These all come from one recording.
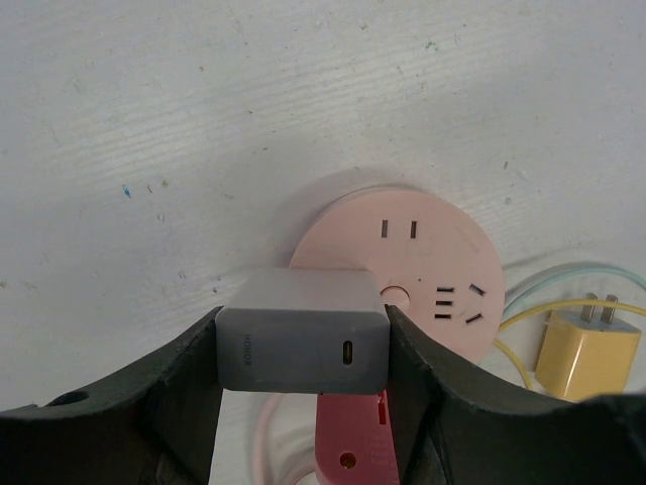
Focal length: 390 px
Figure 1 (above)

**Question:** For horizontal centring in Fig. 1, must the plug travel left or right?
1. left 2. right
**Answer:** 1. left

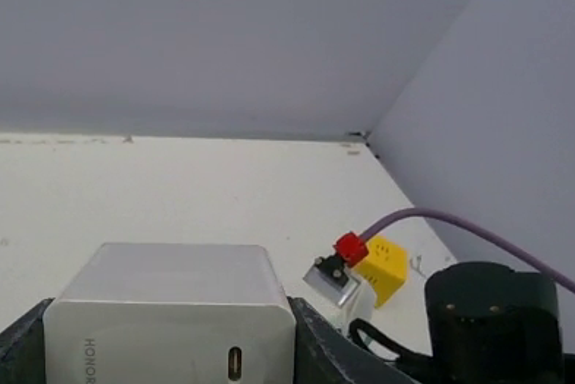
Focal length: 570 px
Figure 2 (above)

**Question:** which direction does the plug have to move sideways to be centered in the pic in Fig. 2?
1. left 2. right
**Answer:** 2. right

